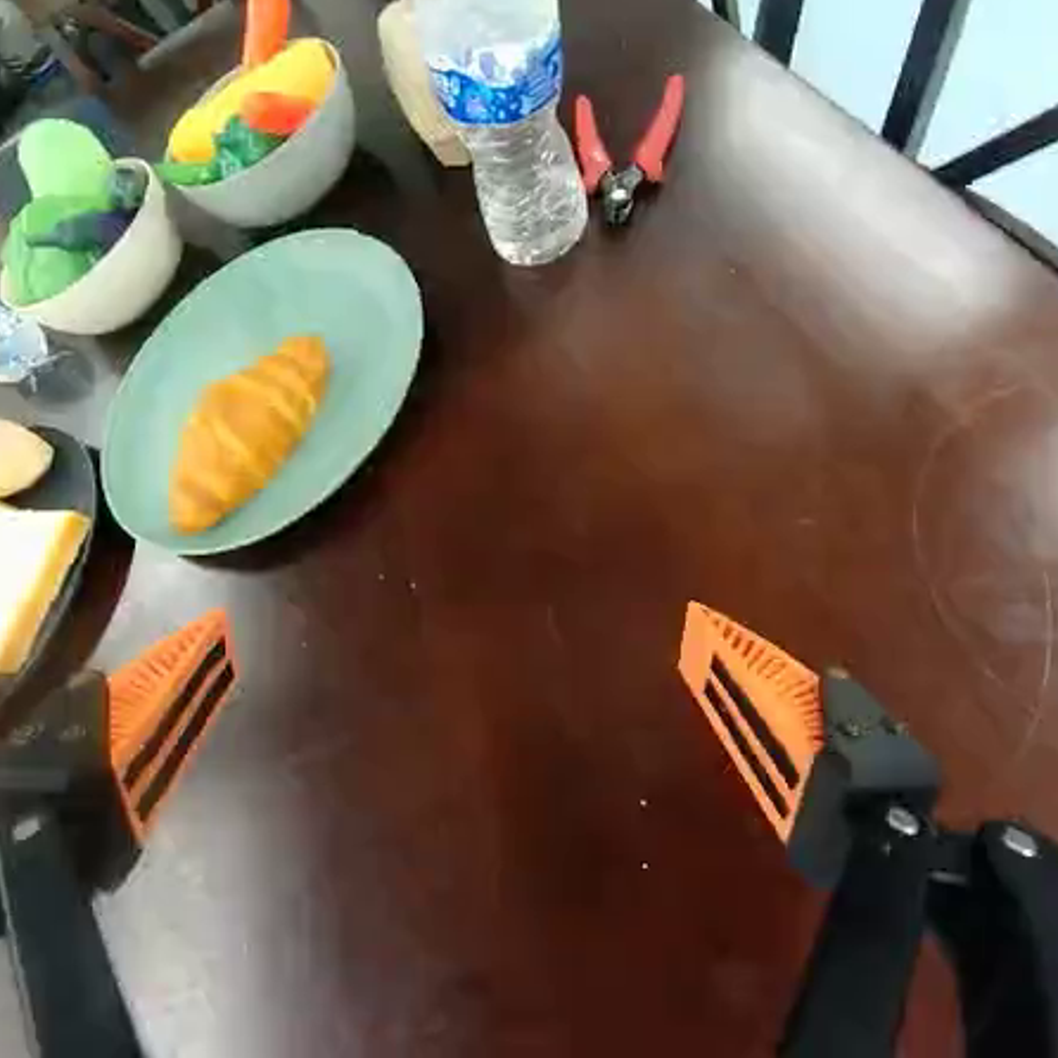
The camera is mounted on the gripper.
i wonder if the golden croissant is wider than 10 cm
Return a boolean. False
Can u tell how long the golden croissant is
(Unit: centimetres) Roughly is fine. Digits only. 14
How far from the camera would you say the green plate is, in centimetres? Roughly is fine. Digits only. 39
